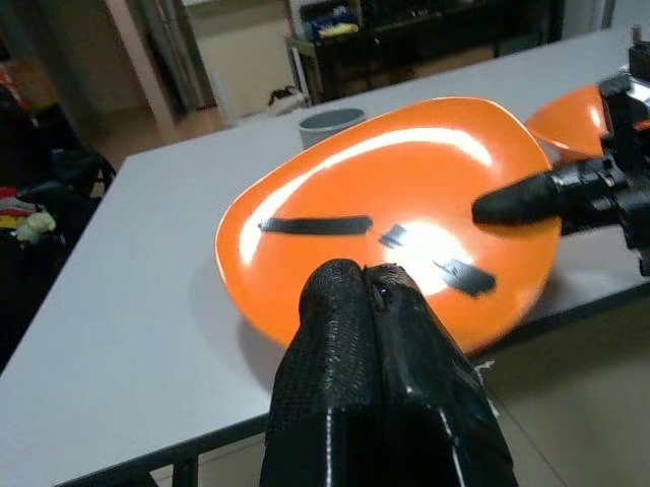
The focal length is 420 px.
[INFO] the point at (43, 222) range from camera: 110 centimetres
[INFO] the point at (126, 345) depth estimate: 33 centimetres
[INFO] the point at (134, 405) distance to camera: 28 centimetres
